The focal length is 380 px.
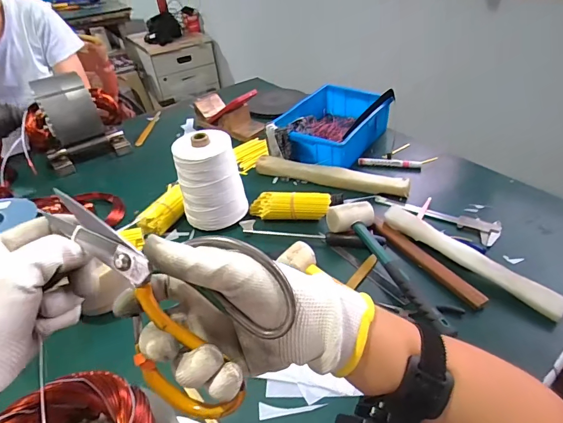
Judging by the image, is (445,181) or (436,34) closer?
(445,181)

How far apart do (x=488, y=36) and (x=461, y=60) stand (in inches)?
7.20

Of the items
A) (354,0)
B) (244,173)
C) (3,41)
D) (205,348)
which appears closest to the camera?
(205,348)

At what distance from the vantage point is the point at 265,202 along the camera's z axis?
737mm

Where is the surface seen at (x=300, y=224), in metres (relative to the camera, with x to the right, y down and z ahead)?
(0.038, 0.026, 0.742)

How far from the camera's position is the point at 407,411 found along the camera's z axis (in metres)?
0.255

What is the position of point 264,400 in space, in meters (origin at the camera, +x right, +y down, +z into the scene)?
(-0.020, 0.232, 0.473)

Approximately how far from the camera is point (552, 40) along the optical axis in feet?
2.839

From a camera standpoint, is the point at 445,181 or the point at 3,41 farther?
the point at 3,41

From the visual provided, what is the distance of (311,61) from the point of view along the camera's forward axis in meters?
2.263

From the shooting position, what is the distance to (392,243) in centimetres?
65.7

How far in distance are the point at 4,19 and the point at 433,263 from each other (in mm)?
1228

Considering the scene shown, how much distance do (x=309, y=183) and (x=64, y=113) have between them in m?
0.595

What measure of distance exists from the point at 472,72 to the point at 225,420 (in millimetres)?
1281

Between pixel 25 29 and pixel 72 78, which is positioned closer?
pixel 72 78

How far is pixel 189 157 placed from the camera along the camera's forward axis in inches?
26.13

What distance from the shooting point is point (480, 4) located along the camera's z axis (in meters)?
1.112

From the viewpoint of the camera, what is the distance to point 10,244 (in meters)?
0.263

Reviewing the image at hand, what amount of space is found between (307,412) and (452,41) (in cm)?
134.9

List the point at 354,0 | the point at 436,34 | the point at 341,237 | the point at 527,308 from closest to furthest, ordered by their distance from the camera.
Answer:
the point at 527,308 < the point at 341,237 < the point at 436,34 < the point at 354,0

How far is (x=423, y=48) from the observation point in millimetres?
1530

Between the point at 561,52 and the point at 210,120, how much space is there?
0.873 m

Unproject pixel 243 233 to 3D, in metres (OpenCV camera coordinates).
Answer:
(-0.067, 0.041, 0.705)
